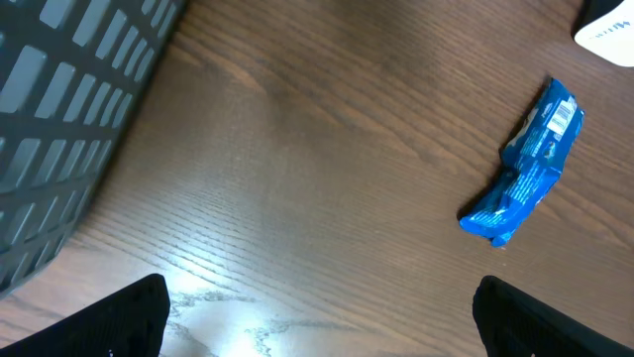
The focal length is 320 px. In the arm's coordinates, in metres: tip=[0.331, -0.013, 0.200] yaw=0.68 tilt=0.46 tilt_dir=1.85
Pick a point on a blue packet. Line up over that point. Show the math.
Blue packet: at (536, 152)
Spot straight below the gripper: (274, 208)
Error right in the image ≈ 0.240 m
Error up in the image ≈ 0.054 m
Image right, in the arm's axes = (cos(yaw), sin(yaw)) = (cos(0.68), sin(0.68)) = (0.778, 0.629)
Image up, in the arm's axes = (-sin(yaw), cos(yaw)) = (-0.629, 0.778)
Move = error right × image right + error up × image up = 0.240 × (0.778, 0.629) + 0.054 × (-0.629, 0.778) = (0.153, 0.193) m
Goal = tip + move = (0.331, -0.013) + (0.153, 0.193) = (0.484, 0.180) m
Distance to move = √(0.153² + 0.193²) = 0.246 m
Lined up already (within 0.02 m)? 0.246 ≥ 0.02, so no
